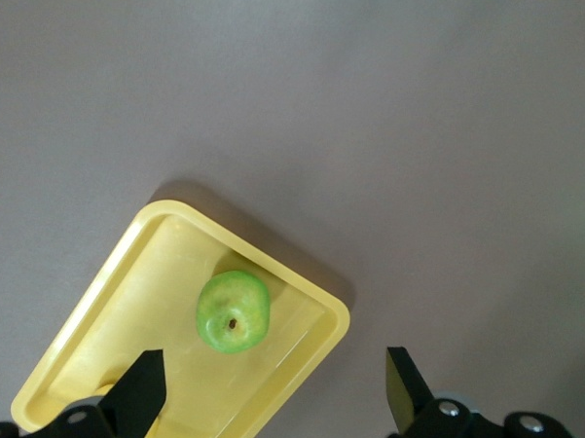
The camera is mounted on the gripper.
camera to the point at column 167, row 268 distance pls about 411mm
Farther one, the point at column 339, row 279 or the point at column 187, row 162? the point at column 339, row 279
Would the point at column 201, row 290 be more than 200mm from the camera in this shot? yes
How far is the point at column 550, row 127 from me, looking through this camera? about 409mm
